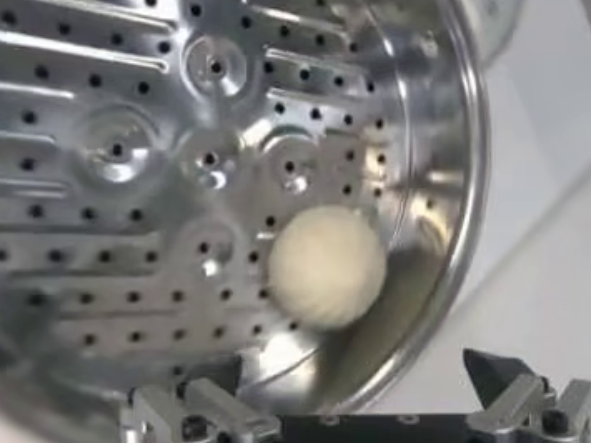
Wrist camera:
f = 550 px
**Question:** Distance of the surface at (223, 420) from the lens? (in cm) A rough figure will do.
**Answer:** About 16 cm.

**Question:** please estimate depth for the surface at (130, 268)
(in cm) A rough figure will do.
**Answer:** About 31 cm.

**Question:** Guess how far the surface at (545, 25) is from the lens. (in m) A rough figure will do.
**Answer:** About 0.63 m.

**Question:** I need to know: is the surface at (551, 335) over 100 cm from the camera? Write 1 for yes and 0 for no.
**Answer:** 0

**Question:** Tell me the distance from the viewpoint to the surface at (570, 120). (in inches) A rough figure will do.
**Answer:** About 26 in.

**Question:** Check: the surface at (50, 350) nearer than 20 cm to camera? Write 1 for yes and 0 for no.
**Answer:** 0

